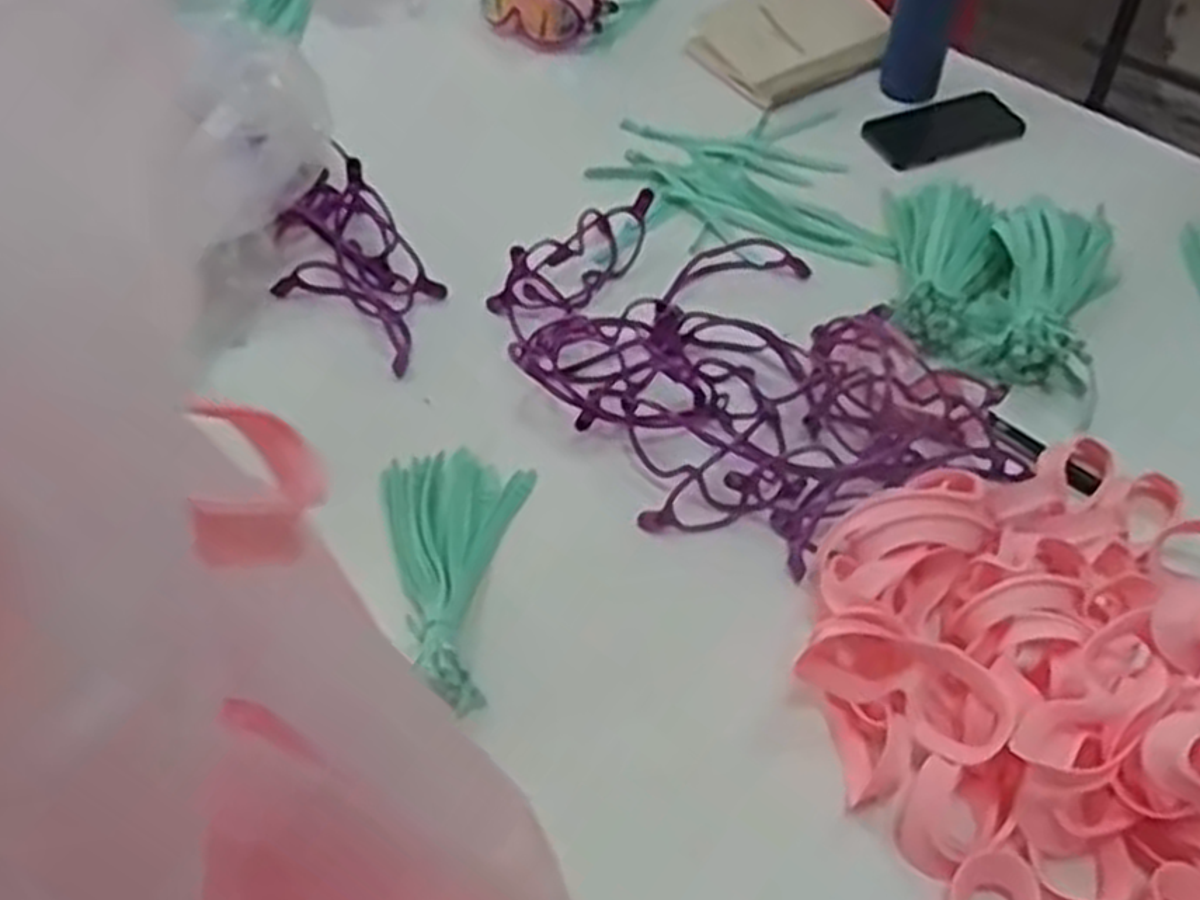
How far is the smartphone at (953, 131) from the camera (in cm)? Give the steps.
Opposite edges: (873, 150), (1013, 111)
True span across the line of sight ≈ 15.2 cm
Span in the image = √((1013 - 873)² + (150 - 111)²) = 145 px
Focal length ≈ 1100 px
Depth = focal length · true span / span in the image = 1100 · 15.2 / 145 = 115.3 cm
